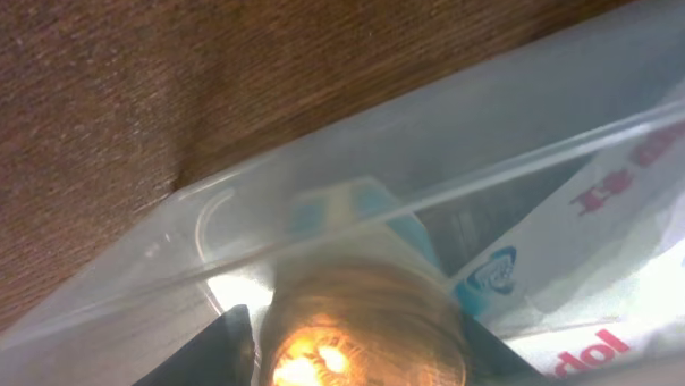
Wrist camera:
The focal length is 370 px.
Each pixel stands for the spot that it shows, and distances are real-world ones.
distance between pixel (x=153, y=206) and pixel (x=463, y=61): 10.6 centimeters
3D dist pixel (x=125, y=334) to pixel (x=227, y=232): 6.9 centimeters
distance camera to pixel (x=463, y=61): 9.7 centimeters
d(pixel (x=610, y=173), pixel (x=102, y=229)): 16.6 centimeters
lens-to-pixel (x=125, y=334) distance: 14.6 centimeters
